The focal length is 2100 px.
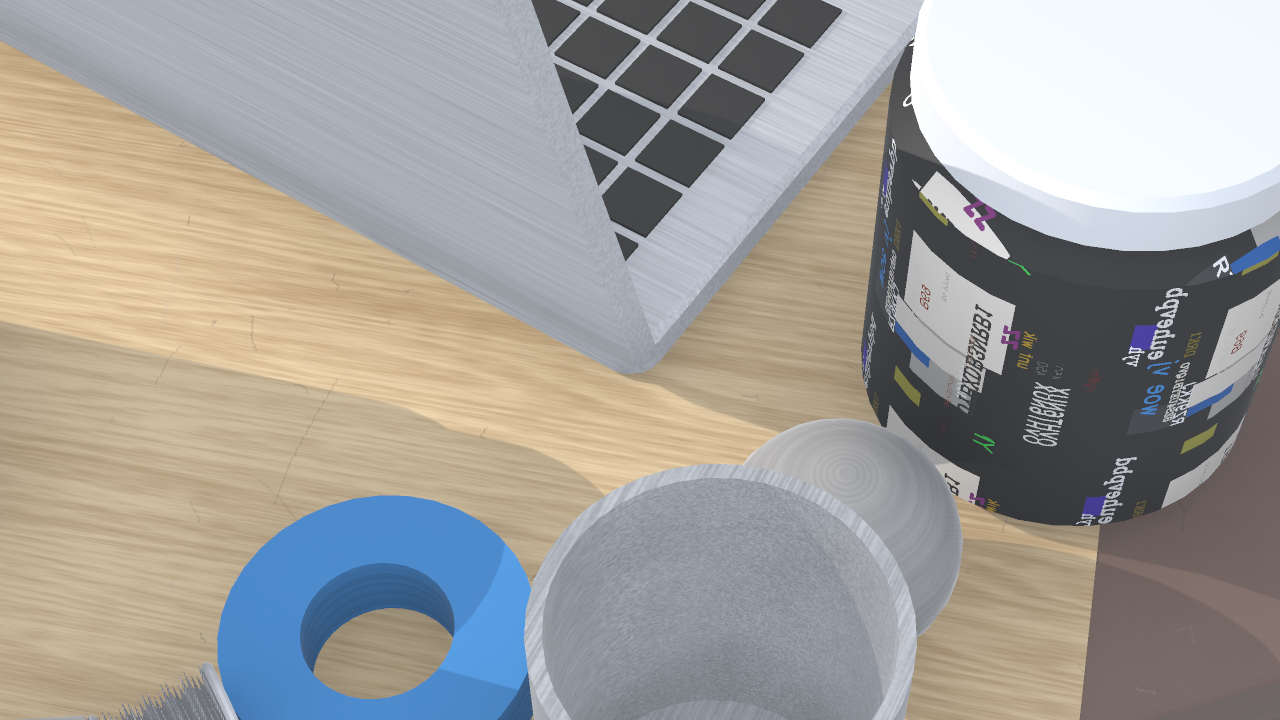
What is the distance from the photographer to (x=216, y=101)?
0.49 meters

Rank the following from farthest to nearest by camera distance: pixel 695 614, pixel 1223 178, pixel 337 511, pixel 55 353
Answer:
pixel 55 353 > pixel 337 511 > pixel 695 614 > pixel 1223 178

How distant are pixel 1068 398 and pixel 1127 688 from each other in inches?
2.64

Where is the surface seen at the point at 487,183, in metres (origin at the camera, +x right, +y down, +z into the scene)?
(-0.031, -0.036, 0.430)

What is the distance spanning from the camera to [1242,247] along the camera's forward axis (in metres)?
0.40

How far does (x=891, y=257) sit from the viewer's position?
43.6 centimetres

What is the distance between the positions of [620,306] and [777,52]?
0.11 m

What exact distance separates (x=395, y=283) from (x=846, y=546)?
18.0 cm

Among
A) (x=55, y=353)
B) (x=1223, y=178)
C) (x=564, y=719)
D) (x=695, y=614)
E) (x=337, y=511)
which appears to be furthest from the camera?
(x=55, y=353)

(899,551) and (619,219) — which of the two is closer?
(899,551)

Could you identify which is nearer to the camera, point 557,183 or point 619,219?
point 557,183

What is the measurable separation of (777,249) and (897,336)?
0.247 ft

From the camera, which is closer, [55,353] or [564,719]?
[564,719]

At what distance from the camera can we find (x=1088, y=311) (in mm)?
400

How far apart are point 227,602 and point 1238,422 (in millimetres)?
221

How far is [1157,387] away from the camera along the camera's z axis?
420mm

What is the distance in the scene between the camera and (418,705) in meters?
0.42

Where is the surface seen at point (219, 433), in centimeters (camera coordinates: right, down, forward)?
(-9.8, 1.7, 48.6)

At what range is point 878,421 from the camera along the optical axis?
485 millimetres

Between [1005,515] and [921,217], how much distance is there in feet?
0.27

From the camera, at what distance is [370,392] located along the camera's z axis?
0.49 m

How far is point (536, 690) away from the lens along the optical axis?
1.136 ft

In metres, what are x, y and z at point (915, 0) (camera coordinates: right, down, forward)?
(0.072, -0.094, 0.550)
